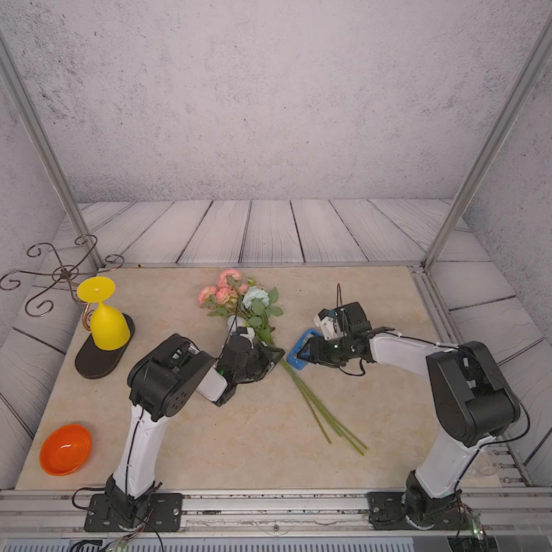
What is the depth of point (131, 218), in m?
1.13
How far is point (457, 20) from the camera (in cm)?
74.2
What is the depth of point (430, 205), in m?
1.10
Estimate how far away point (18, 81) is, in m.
0.81
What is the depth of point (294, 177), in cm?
102.8
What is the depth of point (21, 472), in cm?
81.3
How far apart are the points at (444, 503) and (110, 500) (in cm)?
62.5
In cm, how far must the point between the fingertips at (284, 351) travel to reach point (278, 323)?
11.6
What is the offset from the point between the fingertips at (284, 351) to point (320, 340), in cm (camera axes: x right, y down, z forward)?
7.8, -4.7, -10.8
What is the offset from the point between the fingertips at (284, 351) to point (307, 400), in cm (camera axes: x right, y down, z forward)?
5.0, 11.4, -7.7
